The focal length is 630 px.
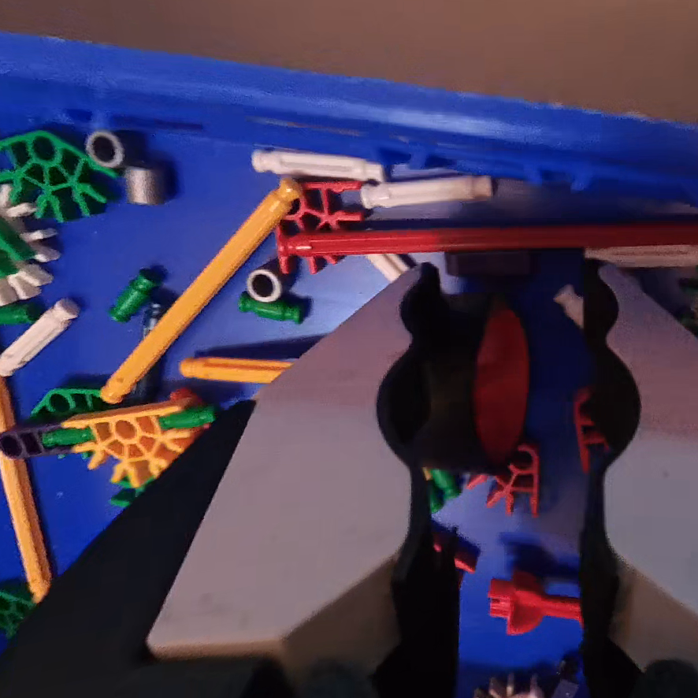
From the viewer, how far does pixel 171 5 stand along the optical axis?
173mm

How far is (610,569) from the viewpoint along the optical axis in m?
0.07

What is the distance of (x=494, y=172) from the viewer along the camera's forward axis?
0.10 m

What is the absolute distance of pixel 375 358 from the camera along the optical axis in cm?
10.4

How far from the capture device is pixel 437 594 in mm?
197

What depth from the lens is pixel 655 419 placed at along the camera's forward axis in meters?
0.08

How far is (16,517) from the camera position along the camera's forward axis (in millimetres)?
238

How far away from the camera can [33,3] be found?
0.18 meters

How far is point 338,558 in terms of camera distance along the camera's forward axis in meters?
0.07
